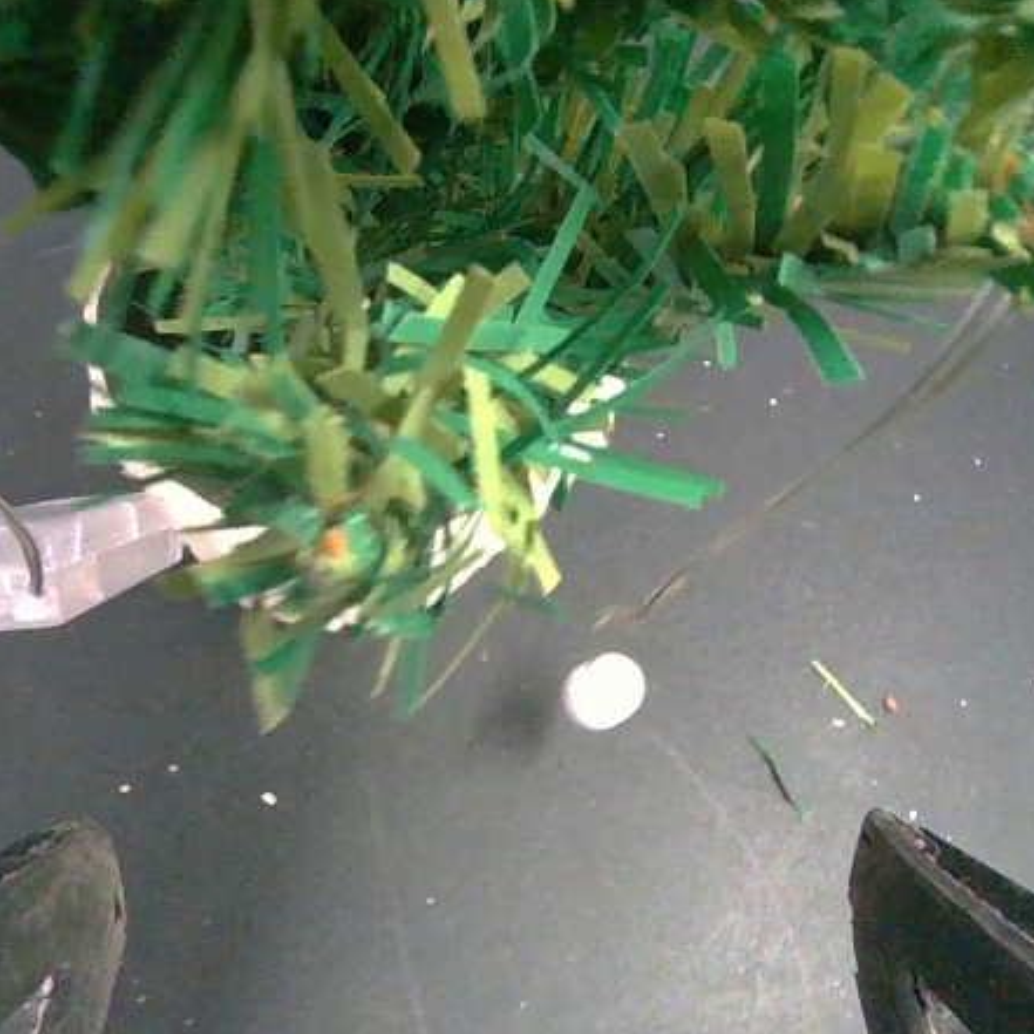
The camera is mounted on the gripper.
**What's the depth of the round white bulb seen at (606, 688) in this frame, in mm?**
It's 209mm away.

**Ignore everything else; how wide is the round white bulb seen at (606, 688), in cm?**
I'd say 1.9cm.

